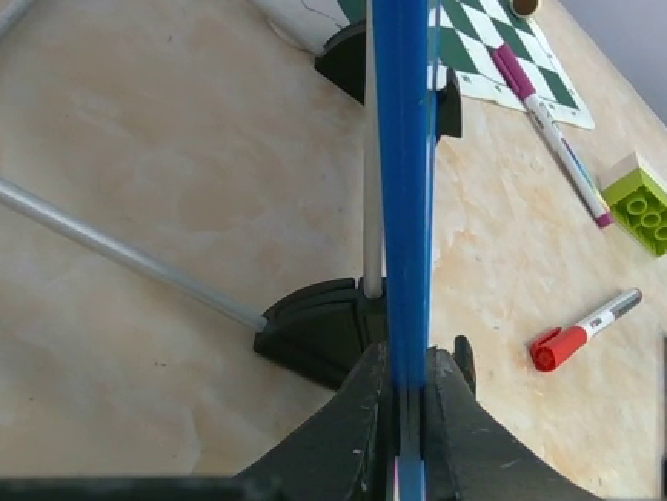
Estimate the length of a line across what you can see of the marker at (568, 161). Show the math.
Real size ≈ 14.2 cm
Edge pixels: (497, 48), (609, 225)
Size in the image = √((609 − 497)² + (225 − 48)²) = 209 px
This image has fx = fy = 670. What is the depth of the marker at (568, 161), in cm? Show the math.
Distance from the camera = focal length × real size / size in the image = 670 × 14.2 / 209 = 45.5 cm
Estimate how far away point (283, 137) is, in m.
0.249
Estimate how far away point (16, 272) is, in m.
0.154
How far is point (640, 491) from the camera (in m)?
0.301
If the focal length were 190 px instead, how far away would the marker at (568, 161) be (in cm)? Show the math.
Distance from the camera = focal length × real size / size in the image = 190 × 14.2 / 209 = 12.9 cm
